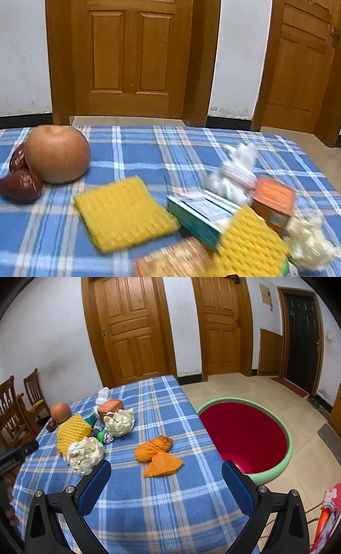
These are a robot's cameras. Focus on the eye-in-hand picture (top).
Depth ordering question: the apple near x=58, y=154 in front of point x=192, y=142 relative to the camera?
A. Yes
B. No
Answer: A
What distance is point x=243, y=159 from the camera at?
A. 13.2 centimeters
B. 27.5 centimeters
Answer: B
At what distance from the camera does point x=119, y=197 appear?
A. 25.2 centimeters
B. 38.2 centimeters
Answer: A
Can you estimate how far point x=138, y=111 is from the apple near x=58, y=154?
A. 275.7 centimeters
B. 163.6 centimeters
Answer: B
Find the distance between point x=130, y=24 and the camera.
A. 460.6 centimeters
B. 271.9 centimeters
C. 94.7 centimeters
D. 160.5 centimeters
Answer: D
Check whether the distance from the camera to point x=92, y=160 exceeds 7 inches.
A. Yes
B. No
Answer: A
